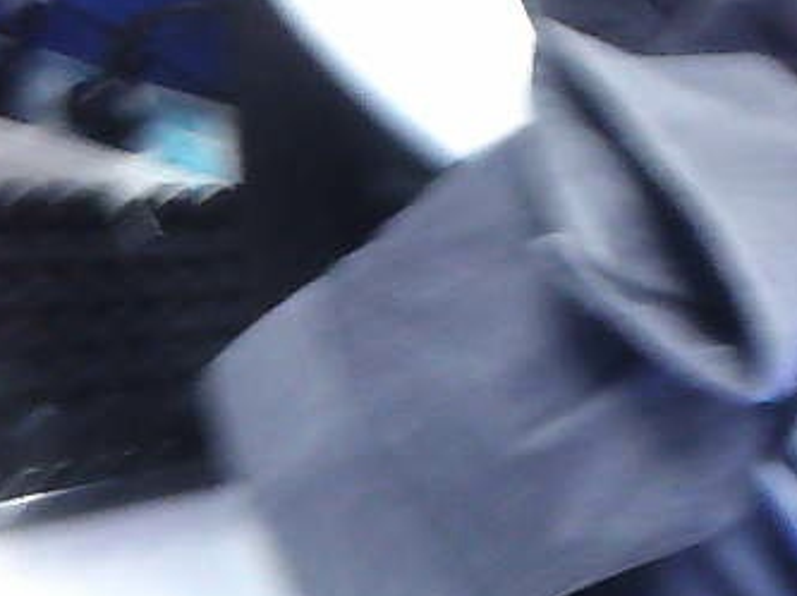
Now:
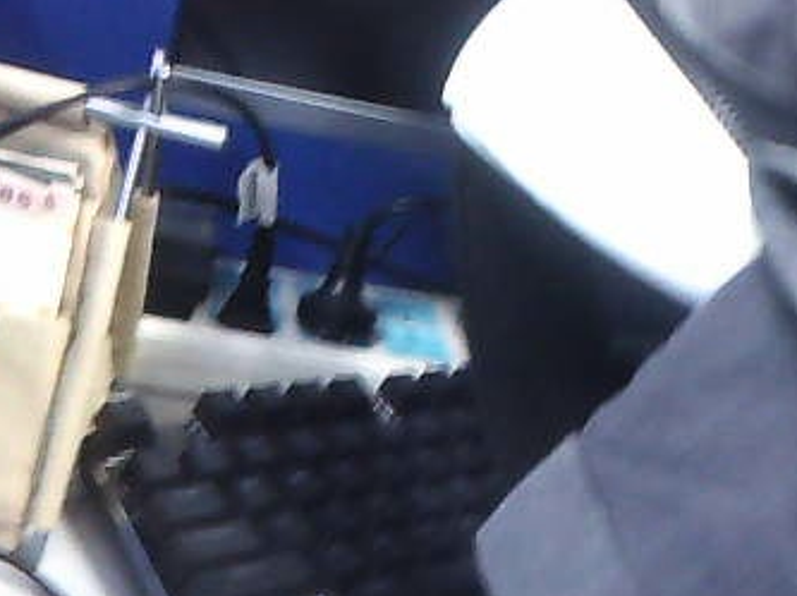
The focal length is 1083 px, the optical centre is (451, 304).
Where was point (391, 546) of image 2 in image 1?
[132, 361]
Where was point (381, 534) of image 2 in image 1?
[124, 348]
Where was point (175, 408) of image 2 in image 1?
out of view
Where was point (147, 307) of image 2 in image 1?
out of view
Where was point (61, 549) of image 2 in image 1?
out of view
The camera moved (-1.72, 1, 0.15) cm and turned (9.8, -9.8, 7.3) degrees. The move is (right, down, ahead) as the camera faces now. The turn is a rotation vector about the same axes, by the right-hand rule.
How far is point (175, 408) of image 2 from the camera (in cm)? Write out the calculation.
In image 1: out of view, so can't triangulate
Depth by eye: about 47.5 cm
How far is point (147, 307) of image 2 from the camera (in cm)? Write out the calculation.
In image 1: out of view, so can't triangulate
Depth by eye: about 50.4 cm
